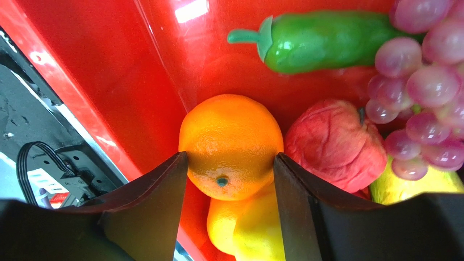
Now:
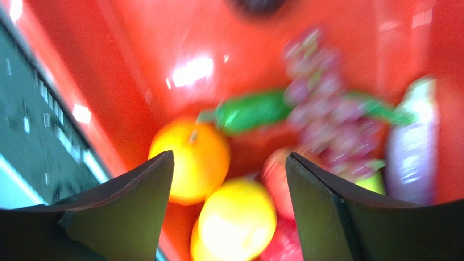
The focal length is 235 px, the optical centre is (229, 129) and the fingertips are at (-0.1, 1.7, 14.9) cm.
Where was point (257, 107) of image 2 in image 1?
[332, 34]
